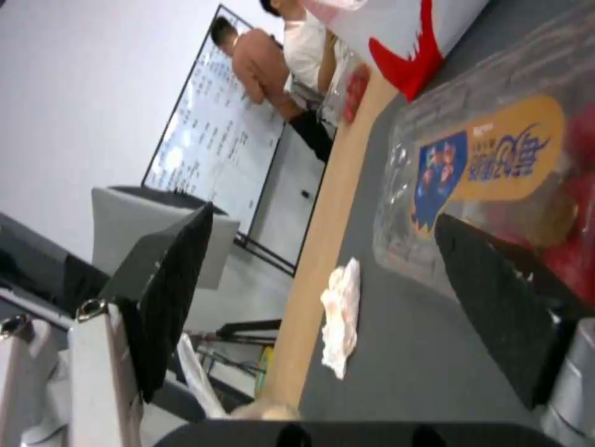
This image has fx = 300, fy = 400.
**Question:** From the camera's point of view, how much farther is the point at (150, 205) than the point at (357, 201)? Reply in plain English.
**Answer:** by 1.02 m

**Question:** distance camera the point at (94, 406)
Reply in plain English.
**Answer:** Roughly 0.06 m from the viewpoint.

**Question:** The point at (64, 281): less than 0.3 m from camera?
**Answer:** no

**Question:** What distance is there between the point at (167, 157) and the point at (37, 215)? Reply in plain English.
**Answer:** Around 1.07 m.

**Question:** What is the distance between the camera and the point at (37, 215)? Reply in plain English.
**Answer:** Estimated at 2.44 m.

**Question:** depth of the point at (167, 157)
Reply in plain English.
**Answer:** It's about 2.73 m away.

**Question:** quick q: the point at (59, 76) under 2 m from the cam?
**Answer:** no

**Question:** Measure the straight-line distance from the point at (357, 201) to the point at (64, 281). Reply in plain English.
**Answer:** Around 0.54 m, point to point.

